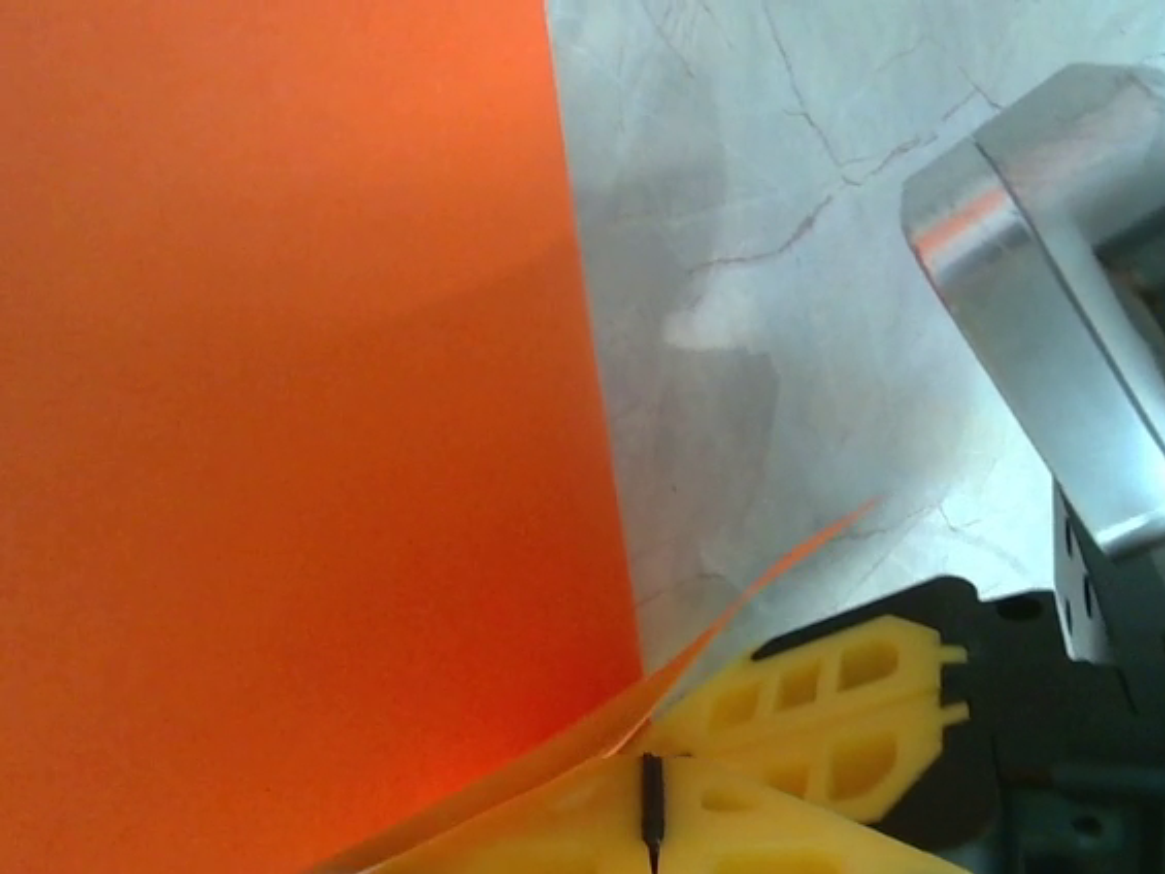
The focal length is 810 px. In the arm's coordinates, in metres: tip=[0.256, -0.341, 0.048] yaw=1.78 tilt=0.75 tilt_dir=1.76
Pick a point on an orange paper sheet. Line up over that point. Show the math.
Orange paper sheet: at (314, 578)
Where the gripper would land: (529, 699)
Error right in the image ≈ -0.023 m
Error up in the image ≈ 0.030 m
Image right, in the arm's axes = (cos(yaw), sin(yaw)) = (cos(1.78), sin(1.78)) = (-0.208, 0.978)
Image up, in the arm's axes = (-sin(yaw), cos(yaw)) = (-0.978, -0.208)
Move = error right × image right + error up × image up = -0.023 × (-0.208, 0.978) + 0.030 × (-0.978, -0.208) = (-0.025, -0.029) m
Goal = tip + move = (0.256, -0.341) + (-0.025, -0.029) = (0.231, -0.370) m
Length of the move = √((-0.025)² + (-0.029)²) = 0.038 m
Lined up before the move (within 0.02 m)? 0.038 ≥ 0.02, so no
